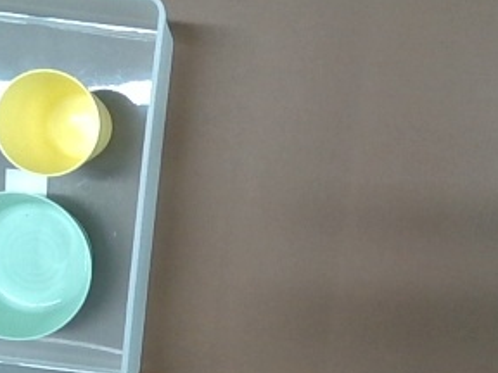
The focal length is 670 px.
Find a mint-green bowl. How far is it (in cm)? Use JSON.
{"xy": [14, 254], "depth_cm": 57.1}
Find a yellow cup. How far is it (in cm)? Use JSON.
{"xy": [52, 126], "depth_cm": 56.0}
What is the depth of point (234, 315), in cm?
58.0
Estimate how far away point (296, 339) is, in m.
0.582
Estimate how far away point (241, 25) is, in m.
0.557
